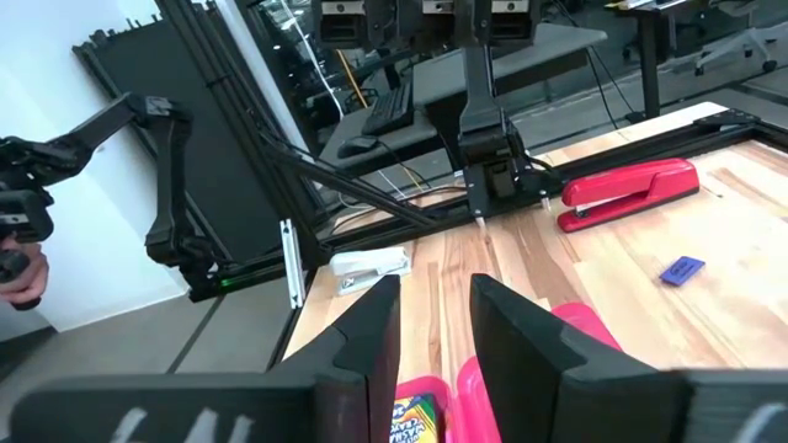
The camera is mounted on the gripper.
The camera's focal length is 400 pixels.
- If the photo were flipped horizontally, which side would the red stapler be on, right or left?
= left
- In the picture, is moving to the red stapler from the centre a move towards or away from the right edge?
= towards
